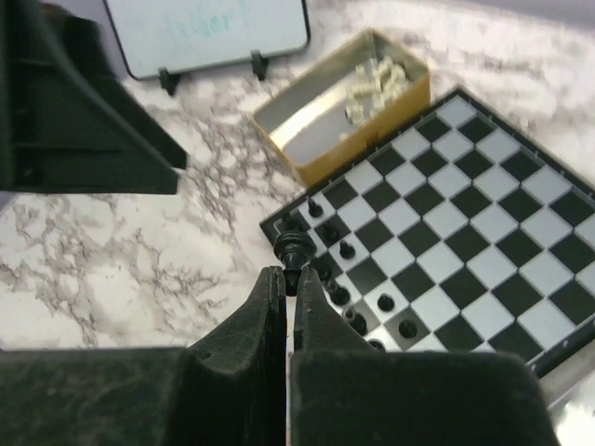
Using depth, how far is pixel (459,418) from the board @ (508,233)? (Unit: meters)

0.390 m.

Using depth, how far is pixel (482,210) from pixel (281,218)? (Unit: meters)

0.209 m.

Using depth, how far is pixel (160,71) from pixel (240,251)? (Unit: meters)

0.329 m.

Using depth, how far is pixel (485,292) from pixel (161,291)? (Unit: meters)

0.353 m.

